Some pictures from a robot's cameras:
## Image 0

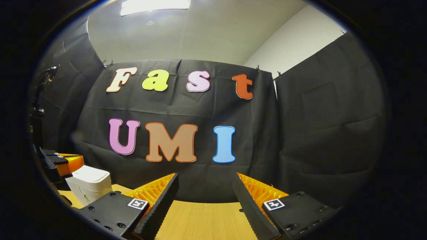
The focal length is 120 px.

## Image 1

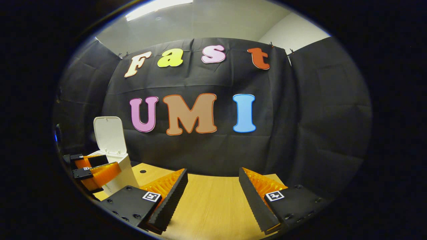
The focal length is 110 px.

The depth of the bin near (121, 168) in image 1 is two hundred eighty-nine millimetres.
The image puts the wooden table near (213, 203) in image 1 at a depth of four hundred twelve millimetres.
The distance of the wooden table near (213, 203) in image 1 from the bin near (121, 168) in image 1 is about four hundred thirty-nine millimetres.
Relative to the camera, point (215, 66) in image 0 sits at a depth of one thousand one hundred millimetres.
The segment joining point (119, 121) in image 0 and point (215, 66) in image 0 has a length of one thousand twelve millimetres.
